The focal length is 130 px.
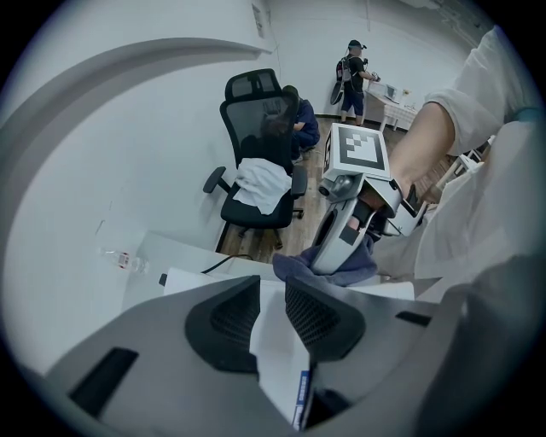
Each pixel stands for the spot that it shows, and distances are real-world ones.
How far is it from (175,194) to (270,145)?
0.710 m

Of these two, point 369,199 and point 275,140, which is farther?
point 275,140

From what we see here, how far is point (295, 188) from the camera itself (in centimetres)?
67.3

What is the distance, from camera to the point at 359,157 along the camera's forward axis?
11.2 centimetres

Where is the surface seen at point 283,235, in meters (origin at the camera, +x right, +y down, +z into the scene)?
(0.099, 0.177, 1.227)

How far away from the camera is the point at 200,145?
0.789 meters

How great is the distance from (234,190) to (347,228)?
3.164 ft

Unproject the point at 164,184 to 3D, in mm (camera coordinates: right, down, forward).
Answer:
(-610, -180, 584)

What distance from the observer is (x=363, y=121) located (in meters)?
2.071

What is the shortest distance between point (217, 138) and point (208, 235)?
828 mm

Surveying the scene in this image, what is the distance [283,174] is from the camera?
0.891 m

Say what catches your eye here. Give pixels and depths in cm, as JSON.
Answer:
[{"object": "cloth", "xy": [346, 271], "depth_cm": 13.0}]

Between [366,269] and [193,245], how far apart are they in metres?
1.016

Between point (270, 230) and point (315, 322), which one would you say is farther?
point (270, 230)

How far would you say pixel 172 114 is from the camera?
0.513 meters

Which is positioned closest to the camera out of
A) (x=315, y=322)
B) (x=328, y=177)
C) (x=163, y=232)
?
(x=315, y=322)

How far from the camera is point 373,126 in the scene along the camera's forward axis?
2.096 m

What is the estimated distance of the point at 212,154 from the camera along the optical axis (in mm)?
933
